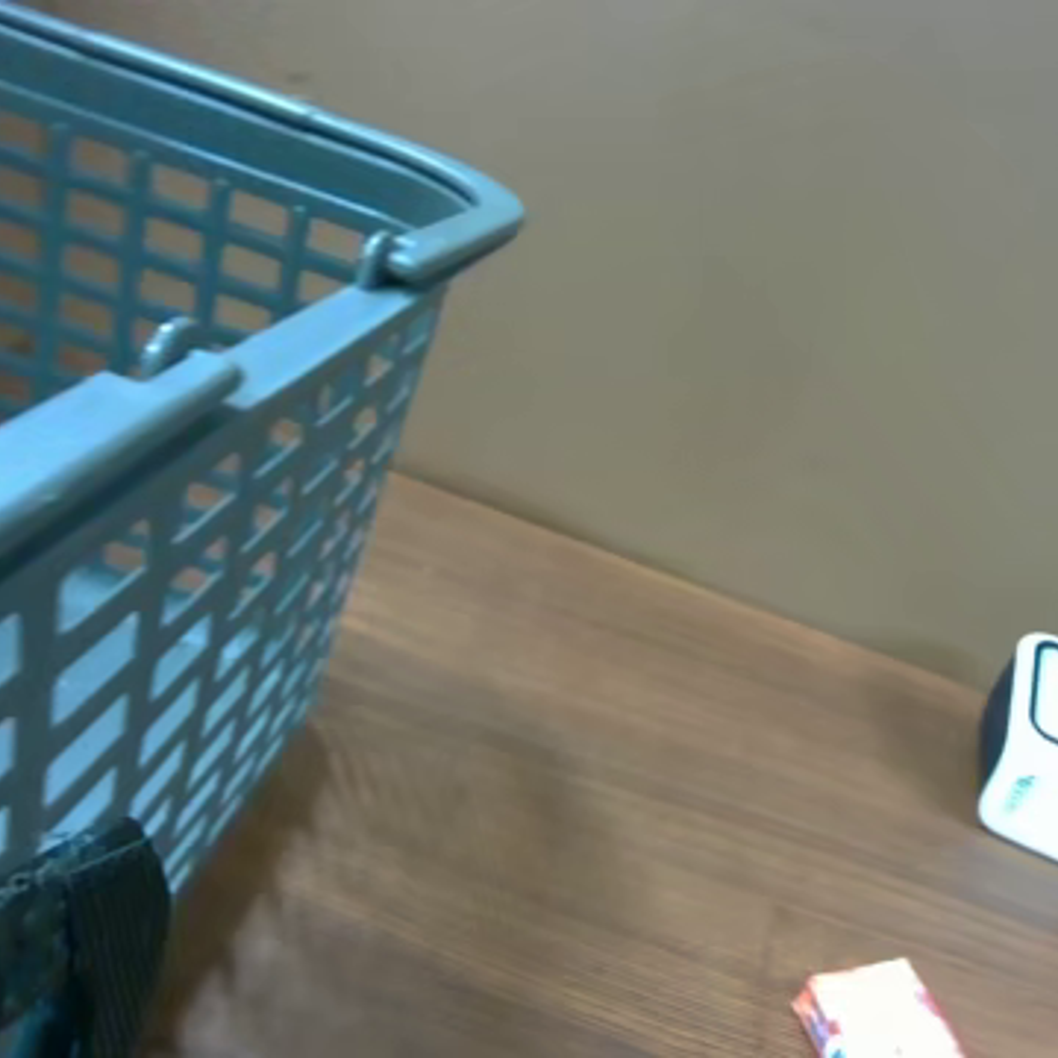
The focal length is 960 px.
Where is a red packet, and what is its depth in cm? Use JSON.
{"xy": [865, 1009], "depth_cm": 40.5}
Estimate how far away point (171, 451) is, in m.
0.16
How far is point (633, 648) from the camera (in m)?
0.63
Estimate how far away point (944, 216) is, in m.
0.59
